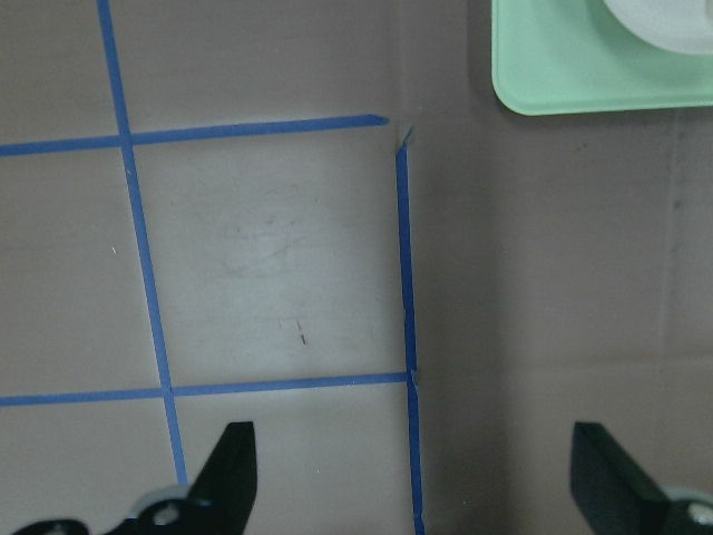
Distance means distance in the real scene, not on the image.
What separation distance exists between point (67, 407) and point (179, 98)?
0.33 meters

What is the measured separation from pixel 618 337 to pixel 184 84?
0.46m

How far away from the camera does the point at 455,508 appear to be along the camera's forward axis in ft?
1.78

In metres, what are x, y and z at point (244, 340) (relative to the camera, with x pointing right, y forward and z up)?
(-0.117, 0.502, -0.071)

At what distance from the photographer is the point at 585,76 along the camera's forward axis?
44.3 cm

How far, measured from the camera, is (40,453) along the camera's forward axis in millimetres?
533

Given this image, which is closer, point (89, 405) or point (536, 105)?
point (536, 105)

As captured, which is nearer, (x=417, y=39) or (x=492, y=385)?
(x=417, y=39)

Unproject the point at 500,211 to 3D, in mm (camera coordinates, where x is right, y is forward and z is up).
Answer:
(122, 472, 51)

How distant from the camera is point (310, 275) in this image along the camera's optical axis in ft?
1.60

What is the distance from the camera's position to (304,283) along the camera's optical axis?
489mm

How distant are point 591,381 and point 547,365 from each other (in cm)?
4.7

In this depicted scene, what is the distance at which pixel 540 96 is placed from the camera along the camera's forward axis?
17.63 inches

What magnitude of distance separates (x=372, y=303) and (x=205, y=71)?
0.25 meters

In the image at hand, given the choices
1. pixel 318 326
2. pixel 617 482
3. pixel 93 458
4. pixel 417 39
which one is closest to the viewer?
pixel 617 482

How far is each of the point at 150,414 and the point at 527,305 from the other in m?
0.39

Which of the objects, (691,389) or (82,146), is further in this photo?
(691,389)

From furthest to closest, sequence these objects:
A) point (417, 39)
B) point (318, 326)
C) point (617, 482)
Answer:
1. point (318, 326)
2. point (417, 39)
3. point (617, 482)

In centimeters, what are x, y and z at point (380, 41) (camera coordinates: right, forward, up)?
(1.2, 43.9, 19.0)

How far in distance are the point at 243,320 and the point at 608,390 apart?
0.36 metres

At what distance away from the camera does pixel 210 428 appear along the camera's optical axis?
0.52 meters

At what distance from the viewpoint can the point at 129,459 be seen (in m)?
0.53

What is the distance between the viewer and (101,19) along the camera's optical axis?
43.6 centimetres
